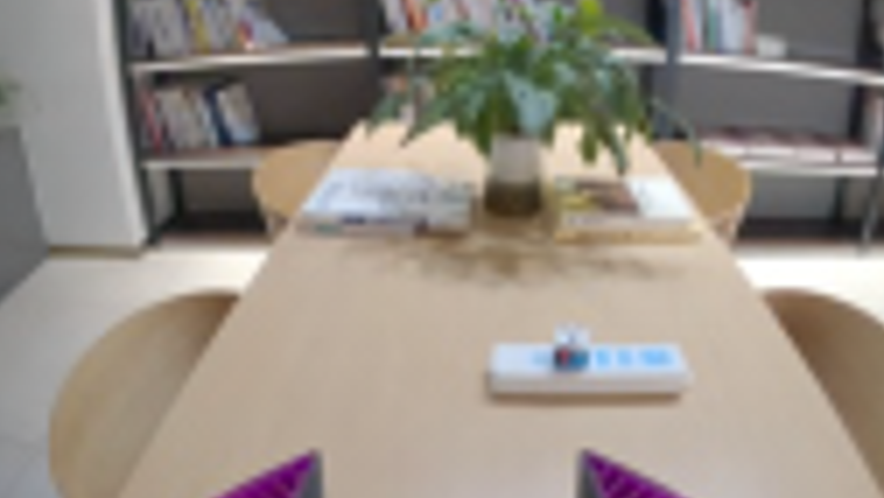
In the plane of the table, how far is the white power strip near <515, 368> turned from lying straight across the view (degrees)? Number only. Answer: 5
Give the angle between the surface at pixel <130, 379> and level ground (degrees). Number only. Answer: 56
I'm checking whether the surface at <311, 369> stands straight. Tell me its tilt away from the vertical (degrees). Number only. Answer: 90
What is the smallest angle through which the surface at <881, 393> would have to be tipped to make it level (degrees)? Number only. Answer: 59
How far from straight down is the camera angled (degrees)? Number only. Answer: 63
